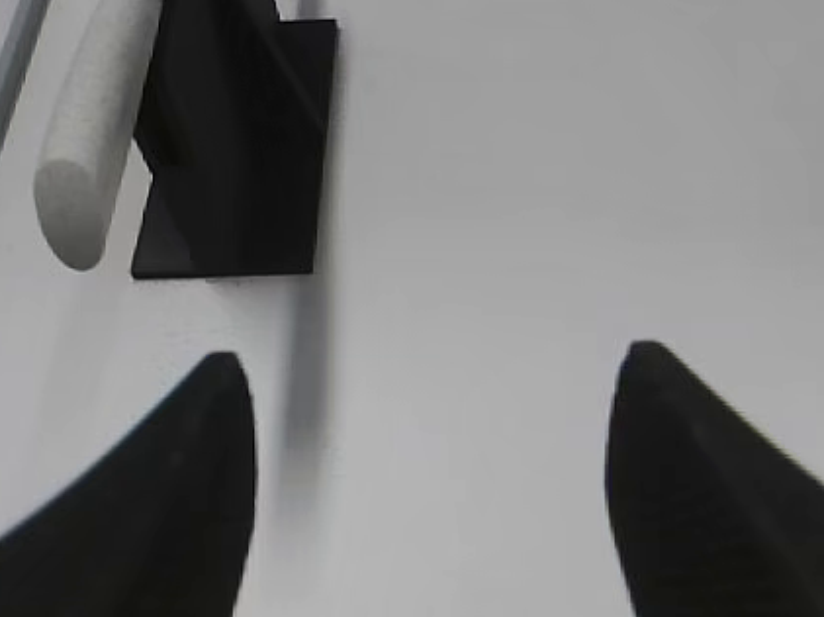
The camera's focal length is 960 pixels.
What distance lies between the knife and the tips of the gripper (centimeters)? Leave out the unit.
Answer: 18.1
